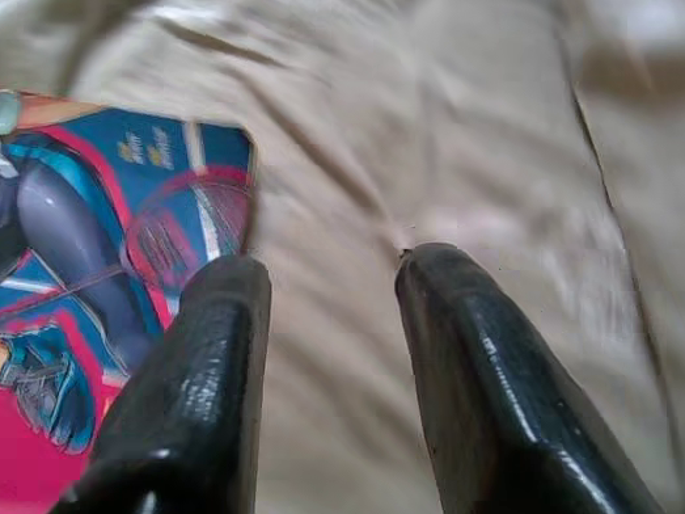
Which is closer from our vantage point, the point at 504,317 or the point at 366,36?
the point at 504,317

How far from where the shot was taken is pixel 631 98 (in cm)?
24.8

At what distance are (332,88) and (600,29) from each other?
147 mm

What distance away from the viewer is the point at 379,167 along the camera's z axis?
223mm

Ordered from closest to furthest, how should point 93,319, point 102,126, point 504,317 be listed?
point 504,317
point 93,319
point 102,126

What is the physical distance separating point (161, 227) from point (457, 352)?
0.139 m

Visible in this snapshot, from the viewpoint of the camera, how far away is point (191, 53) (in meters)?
0.230

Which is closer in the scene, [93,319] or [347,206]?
[93,319]

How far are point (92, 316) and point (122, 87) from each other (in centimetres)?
10.0

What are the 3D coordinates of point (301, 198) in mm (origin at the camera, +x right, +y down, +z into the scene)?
(-17, -22, 206)

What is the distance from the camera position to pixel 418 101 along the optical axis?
24.9 cm

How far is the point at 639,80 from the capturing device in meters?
0.245

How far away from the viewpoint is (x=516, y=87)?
0.887ft

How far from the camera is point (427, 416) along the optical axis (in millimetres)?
84

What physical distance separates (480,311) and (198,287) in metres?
0.042

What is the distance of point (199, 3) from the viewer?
0.247 meters

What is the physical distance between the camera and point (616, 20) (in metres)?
0.264

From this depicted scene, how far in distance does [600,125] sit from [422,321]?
22.5 centimetres

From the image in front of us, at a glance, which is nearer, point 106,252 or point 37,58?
point 106,252

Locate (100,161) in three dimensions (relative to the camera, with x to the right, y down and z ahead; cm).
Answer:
(-8.8, -3.4, 18.8)

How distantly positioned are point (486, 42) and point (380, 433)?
0.217 meters

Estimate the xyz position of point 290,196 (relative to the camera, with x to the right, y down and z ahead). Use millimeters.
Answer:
(-21, -23, 205)

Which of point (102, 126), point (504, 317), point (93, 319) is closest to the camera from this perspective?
point (504, 317)
